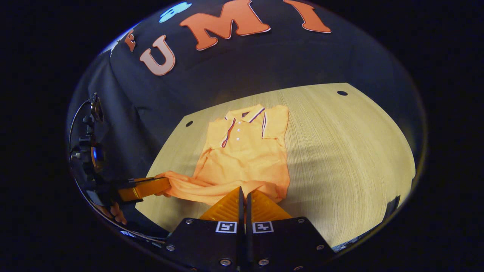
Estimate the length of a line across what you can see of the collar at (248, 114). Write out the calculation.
Actual size ≈ 15.1 cm
Edges: (227, 119), (262, 111)
Apparent size = sqrt((262 - 227)^2 + (119 - 111)^2) = 36 px
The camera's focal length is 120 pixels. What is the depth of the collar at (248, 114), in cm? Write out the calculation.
Depth = focal length * actual size / apparent size = 120 * 15.1 / 36 = 50.3 cm
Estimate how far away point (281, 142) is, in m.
0.317
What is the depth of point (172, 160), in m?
0.444
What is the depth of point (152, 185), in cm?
16.7
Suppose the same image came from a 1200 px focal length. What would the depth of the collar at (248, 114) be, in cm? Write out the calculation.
Depth = focal length * actual size / apparent size = 1200 * 15.1 / 36 = 503.3 cm
